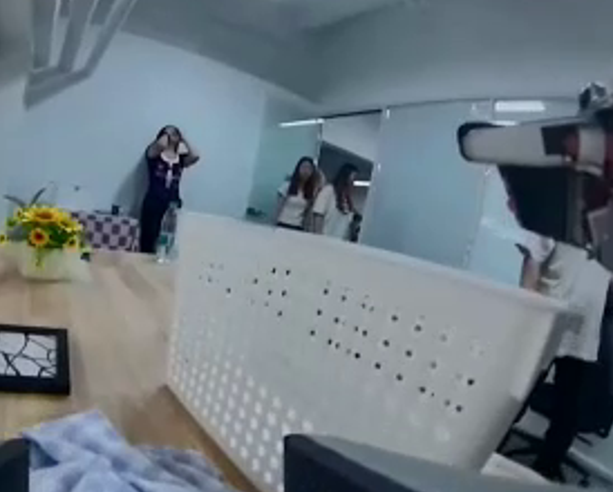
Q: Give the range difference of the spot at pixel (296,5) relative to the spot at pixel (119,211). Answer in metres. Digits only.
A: 0.53
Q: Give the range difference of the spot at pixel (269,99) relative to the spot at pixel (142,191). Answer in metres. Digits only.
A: 0.79
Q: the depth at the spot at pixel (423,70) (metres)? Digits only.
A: 2.93
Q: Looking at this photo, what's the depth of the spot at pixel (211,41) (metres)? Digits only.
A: 3.00
